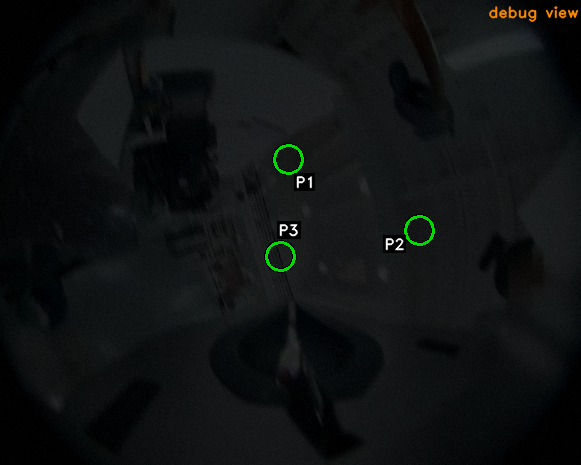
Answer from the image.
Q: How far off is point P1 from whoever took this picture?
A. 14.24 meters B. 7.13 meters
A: B. 7.13 meters
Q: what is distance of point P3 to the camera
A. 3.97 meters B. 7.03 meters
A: B. 7.03 meters
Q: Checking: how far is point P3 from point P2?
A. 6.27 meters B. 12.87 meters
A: A. 6.27 meters
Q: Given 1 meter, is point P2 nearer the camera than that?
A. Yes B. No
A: B. No
